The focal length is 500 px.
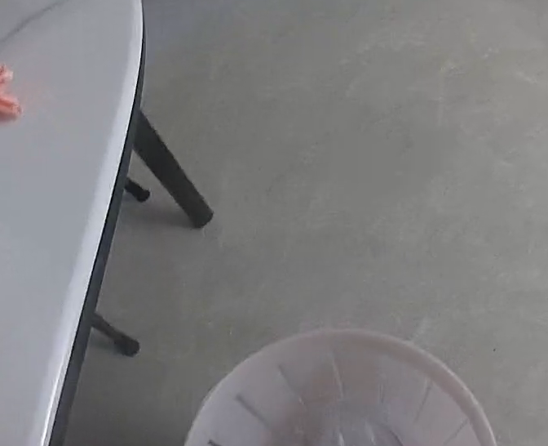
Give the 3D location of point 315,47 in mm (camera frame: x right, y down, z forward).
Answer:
(117, -546, 1490)

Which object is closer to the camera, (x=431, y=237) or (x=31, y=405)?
(x=31, y=405)

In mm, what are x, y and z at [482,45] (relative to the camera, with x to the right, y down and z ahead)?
(601, -567, 1372)

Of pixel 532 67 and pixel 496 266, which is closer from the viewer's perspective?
pixel 496 266

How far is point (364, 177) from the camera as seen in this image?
45.76 inches

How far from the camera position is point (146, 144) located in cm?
97.8

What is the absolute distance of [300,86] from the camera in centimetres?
139.5

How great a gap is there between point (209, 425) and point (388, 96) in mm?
1105

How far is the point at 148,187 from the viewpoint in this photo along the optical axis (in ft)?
4.282

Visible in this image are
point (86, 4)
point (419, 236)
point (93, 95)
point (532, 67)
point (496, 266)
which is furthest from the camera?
point (532, 67)

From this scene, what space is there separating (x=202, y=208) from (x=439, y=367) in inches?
33.92

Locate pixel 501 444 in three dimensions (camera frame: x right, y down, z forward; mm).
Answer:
(407, 381, 764)

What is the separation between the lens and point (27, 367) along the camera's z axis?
0.189m

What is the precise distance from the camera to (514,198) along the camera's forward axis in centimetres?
104.9

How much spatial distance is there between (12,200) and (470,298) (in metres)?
0.883

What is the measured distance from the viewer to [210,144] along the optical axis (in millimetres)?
1337

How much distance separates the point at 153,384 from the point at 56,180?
2.721 feet

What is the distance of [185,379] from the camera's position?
0.977 metres

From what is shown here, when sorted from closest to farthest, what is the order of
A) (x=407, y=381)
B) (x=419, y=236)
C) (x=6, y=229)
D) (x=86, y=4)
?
(x=6, y=229) < (x=86, y=4) < (x=407, y=381) < (x=419, y=236)

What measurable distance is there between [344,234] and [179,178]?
0.374 metres

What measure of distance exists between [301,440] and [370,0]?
60.04 inches

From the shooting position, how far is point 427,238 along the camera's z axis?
3.398ft

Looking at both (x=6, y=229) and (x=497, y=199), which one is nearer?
(x=6, y=229)
